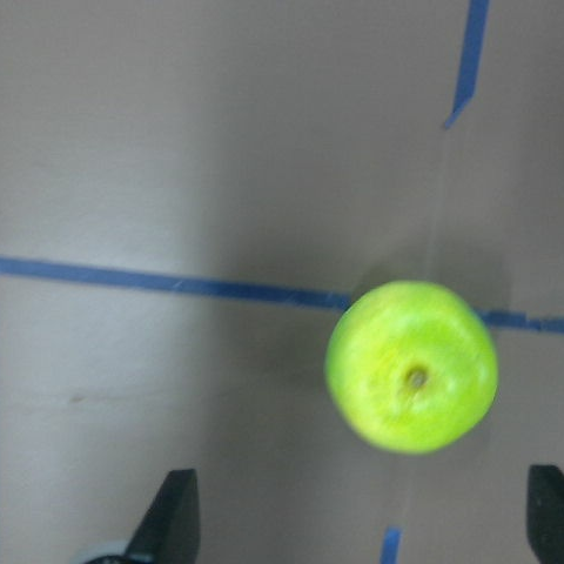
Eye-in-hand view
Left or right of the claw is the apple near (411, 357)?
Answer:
To line up with the apple near (411, 357), the gripper must shift right.
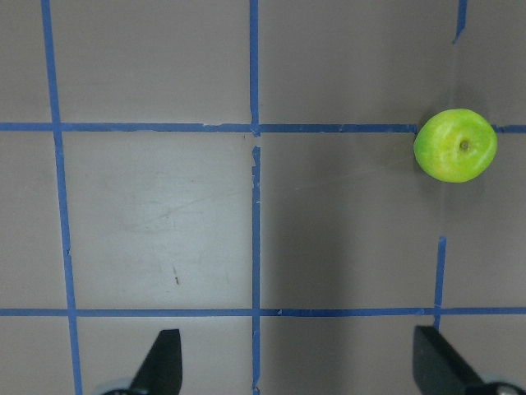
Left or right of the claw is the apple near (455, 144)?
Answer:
To line up with the apple near (455, 144), the gripper must shift right.
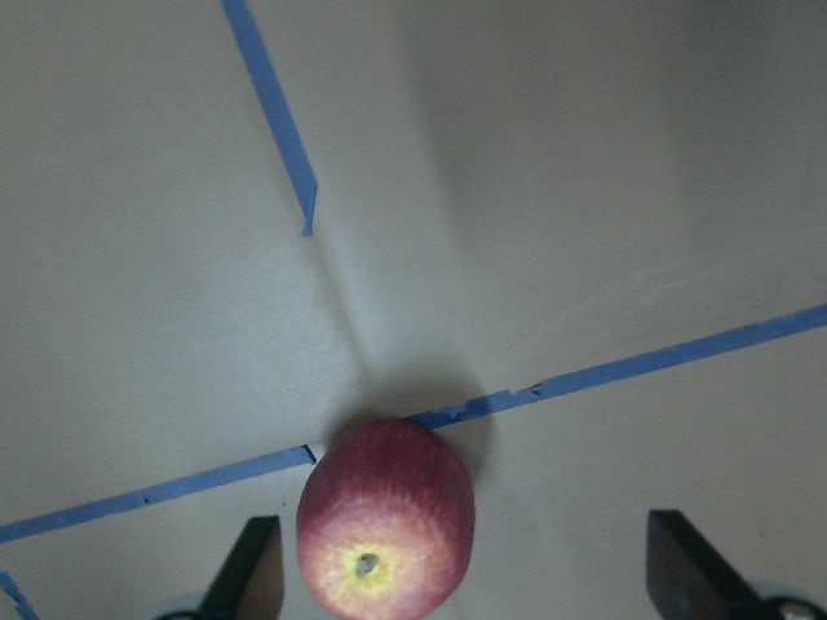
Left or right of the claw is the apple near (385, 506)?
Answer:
To line up with the apple near (385, 506), the gripper must shift left.
